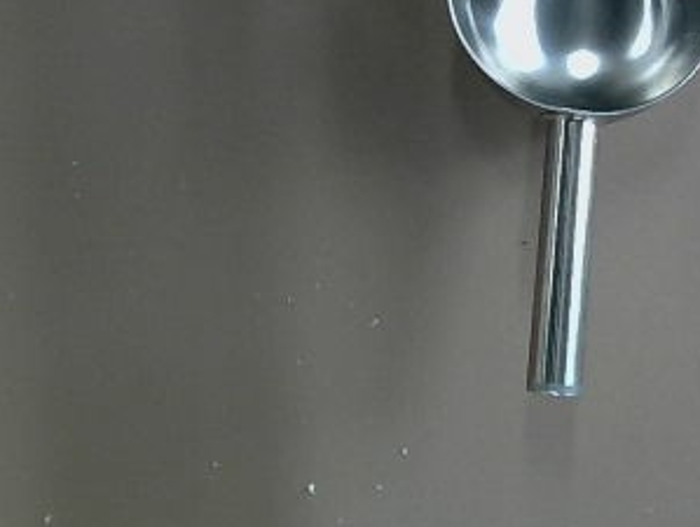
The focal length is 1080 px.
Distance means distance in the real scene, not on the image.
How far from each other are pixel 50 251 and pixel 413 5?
0.535 ft

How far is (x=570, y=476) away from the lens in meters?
0.408

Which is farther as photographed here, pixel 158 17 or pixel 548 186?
pixel 158 17

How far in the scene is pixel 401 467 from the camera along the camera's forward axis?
16.28 inches

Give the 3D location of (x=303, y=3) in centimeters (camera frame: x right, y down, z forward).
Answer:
(-1.8, -9.8, 40.8)

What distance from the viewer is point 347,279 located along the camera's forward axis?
0.412 m

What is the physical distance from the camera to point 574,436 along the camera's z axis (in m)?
0.407

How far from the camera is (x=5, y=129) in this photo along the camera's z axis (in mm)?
419

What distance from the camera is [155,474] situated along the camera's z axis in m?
0.421

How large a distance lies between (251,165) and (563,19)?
0.421 feet

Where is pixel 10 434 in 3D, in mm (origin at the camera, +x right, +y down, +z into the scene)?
(-123, 62, 424)

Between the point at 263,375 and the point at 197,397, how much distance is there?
2.5 cm

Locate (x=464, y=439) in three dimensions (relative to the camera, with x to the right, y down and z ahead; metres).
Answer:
(0.043, 0.066, 0.411)

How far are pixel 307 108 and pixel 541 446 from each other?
154 millimetres

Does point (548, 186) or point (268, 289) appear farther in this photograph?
point (268, 289)

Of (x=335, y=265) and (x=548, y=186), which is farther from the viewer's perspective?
(x=335, y=265)

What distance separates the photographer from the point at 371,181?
0.410 meters

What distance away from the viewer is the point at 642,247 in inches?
15.78

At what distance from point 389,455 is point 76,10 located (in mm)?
204

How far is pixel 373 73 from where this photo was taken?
0.408m

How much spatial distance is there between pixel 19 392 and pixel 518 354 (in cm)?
18.4
